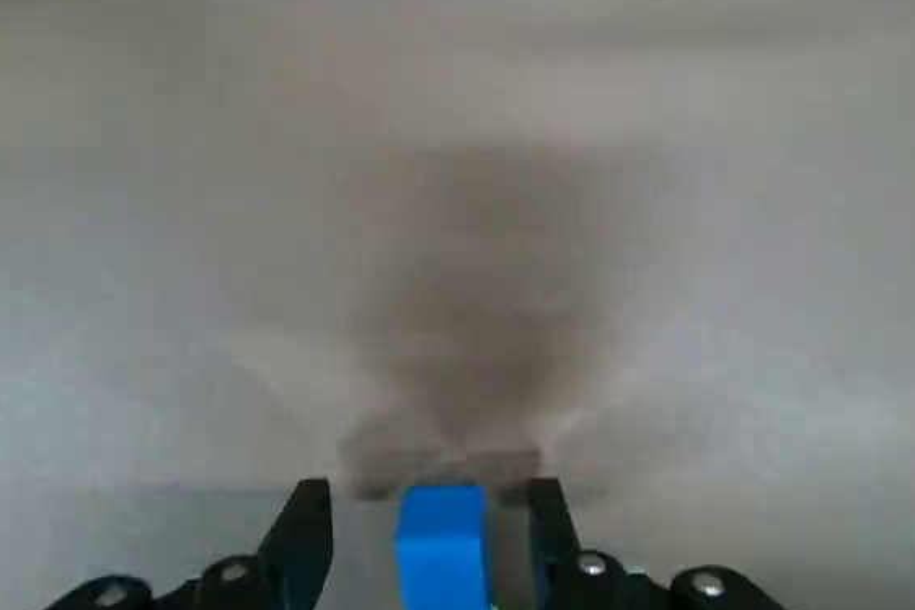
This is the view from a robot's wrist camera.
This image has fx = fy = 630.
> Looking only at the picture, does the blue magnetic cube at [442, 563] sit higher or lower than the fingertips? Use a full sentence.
The blue magnetic cube at [442, 563] is lower in the picture.
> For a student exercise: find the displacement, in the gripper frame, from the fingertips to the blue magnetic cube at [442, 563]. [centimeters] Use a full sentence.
Relative to the jaws and in their own frame, the blue magnetic cube at [442, 563] is 0.3 cm to the right, 0.2 cm down and 2.4 cm back.
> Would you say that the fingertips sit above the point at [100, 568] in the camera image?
Yes.
